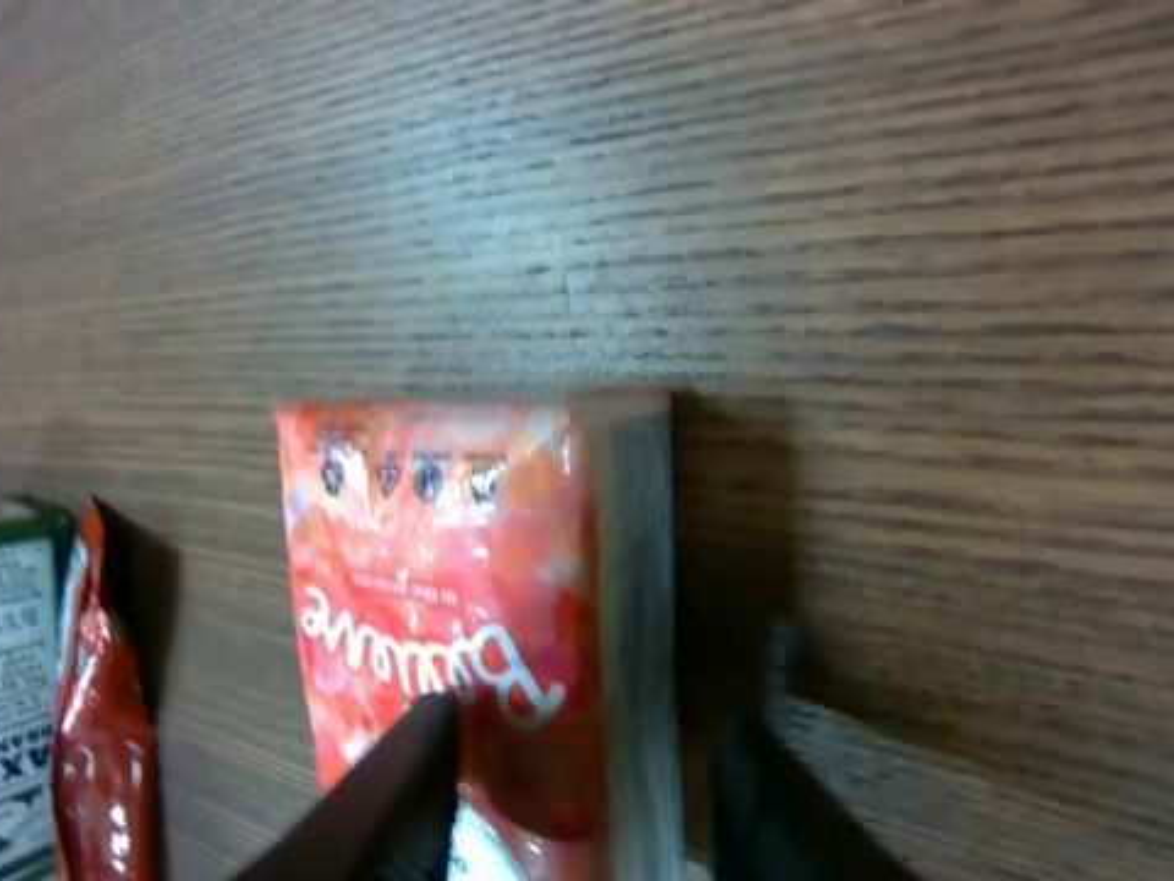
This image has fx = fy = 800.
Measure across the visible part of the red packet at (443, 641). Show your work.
Physical span ≈ 4.9 cm
Edge pixels: (301, 646), (670, 635)
Span in the image = √((670 − 301)² + (646 − 635)²) = 369 px
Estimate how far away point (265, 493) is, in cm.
15.7
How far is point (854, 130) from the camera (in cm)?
8.9
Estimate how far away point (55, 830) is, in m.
0.204
